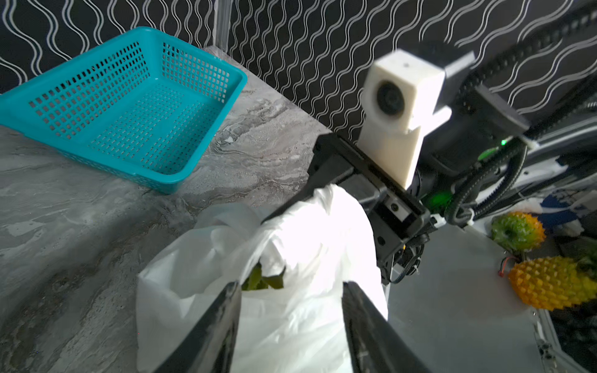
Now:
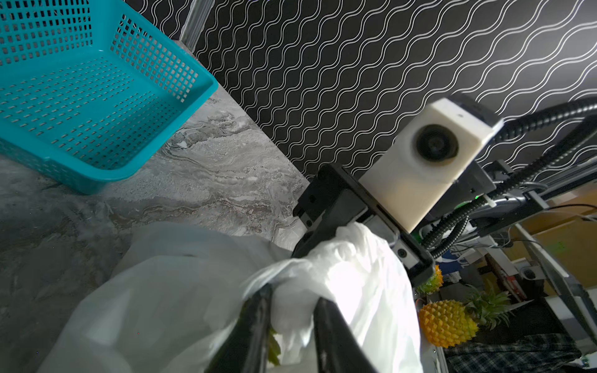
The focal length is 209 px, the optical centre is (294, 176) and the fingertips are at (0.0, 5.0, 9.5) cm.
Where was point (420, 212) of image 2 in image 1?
[407, 167]
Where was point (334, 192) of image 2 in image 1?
[323, 160]
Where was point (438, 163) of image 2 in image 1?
[395, 117]
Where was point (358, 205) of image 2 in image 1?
[343, 167]
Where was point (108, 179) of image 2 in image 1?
[175, 181]
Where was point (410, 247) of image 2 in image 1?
[403, 200]
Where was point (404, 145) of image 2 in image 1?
[367, 105]
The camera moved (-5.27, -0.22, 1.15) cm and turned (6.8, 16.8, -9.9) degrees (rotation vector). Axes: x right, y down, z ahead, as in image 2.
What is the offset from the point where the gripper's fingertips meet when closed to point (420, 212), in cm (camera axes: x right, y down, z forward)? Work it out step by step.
In image 1: (407, 167)
Lens distortion: small
Without the rotation = (407, 167) rotated by (-6.8, -16.8, 9.9) degrees = (335, 204)
Parallax in x = 335 - 420 = -85 px
Pixels from centre = 335 - 294 = 41 px
Depth = (focal length * move right - pixels from centre * move ahead) / parallax = (209 * (-5.27) - 41 * 1.15) / (-85) = (-1101.43 - 47.15) / (-85) = -1148.58 / (-85) = 13.5 cm
Right of the camera ≈ 8.2 cm
Down from the camera ≈ 2.1 cm
Offset = (right, down, depth) - fingertips = (8.2, 2.1, 13.5) - (0.0, 5.0, 9.5) = (8.2, -2.9, 4.0) cm
Between the fingers? no
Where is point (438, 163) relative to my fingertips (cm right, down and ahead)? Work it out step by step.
In image 1: (395, 117)
Lens distortion: small
Without the rotation = (395, 117) rotated by (-6.8, -16.8, 9.9) degrees = (331, 158)
Parallax in x = 331 - 438 = -107 px
Pixels from centre = 331 - 294 = 37 px
Depth = (focal length * move right - pixels from centre * move ahead) / parallax = (209 * (-5.27) - 37 * 1.15) / (-107) = (-1101.43 - 42.55) / (-107) = -1143.98 / (-107) = 10.7 cm
Right of the camera = (x - centre x) * depth / focal length = (438 - 294) * 10.7 / 209 = 7.4 cm
Down from the camera = (y - centre y) * depth / focal length = (163 - 176) * 10.7 / 209 = -0.7 cm
Offset = (right, down, depth) - fingertips = (7.4, -0.7, 10.7) - (0.0, 5.0, 9.5) = (7.4, -5.7, 1.2) cm
Between the fingers? no
